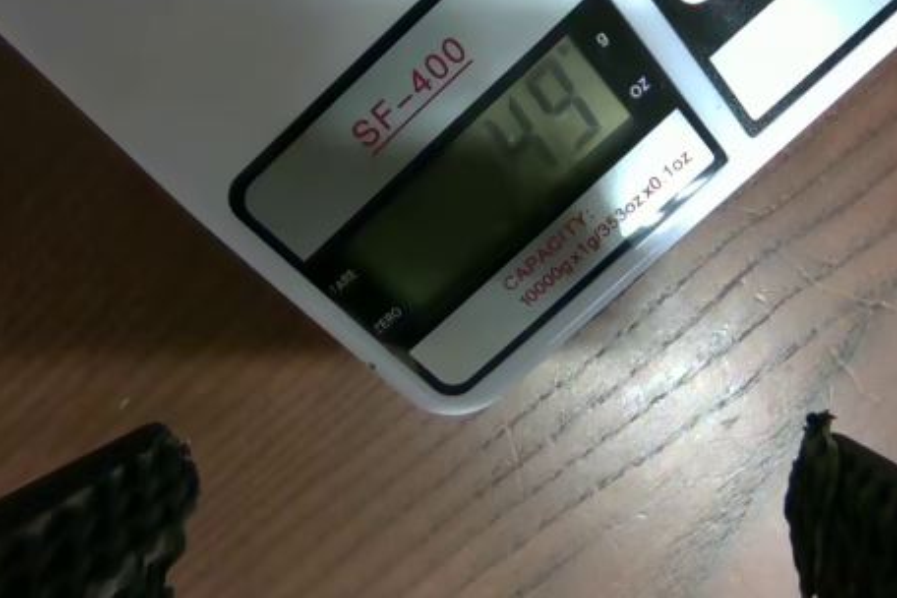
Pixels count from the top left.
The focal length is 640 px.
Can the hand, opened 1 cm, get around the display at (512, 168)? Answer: no
